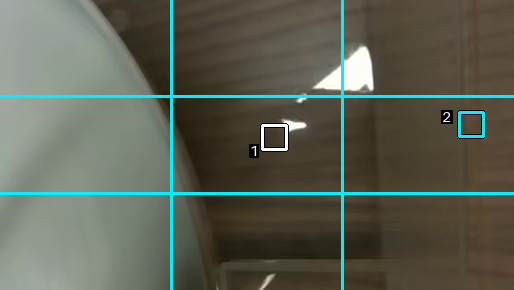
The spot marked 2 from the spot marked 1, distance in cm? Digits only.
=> 7.6
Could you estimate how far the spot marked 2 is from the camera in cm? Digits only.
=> 18.1
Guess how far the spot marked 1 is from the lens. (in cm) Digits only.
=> 19.4
